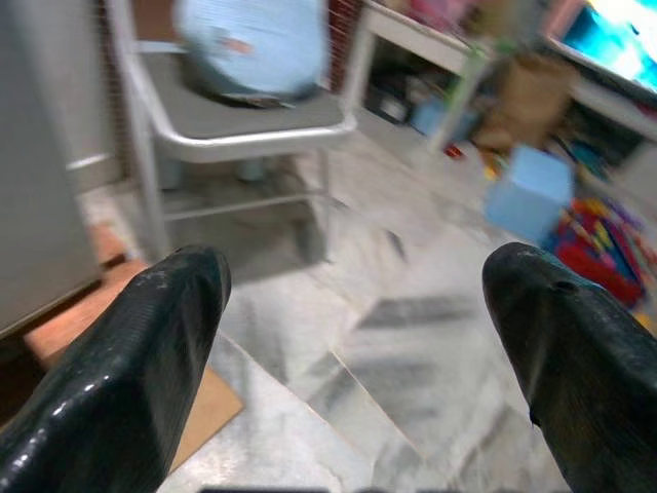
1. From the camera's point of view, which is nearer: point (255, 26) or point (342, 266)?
Point (255, 26)
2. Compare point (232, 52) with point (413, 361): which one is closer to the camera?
Point (232, 52)
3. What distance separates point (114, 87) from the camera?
97.7 cm
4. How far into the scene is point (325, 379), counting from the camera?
91.0 cm
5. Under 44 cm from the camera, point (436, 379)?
No
